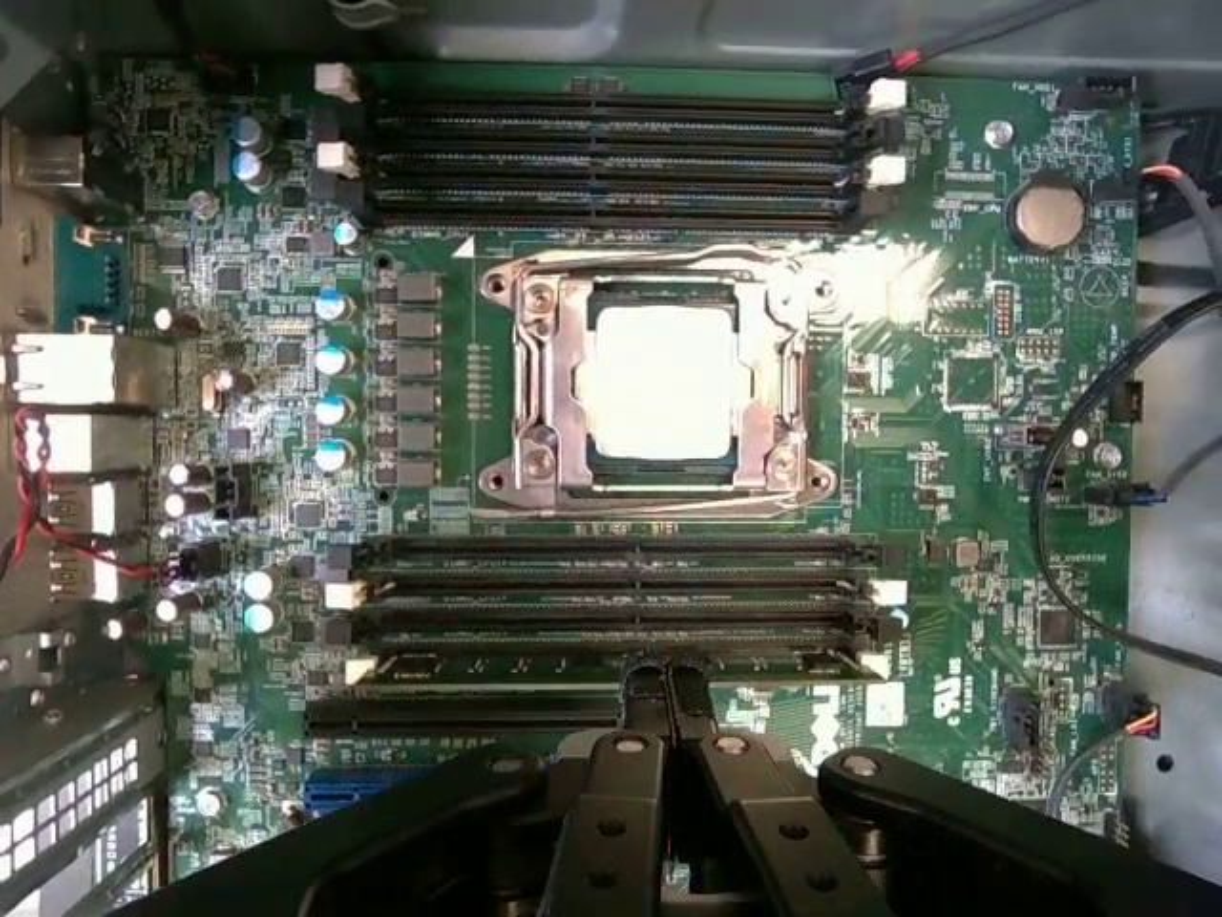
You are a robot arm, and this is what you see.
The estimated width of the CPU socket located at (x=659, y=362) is 8 cm.
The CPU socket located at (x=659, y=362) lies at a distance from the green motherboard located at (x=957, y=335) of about 9 cm.
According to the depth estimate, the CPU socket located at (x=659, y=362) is 21 cm from the camera.
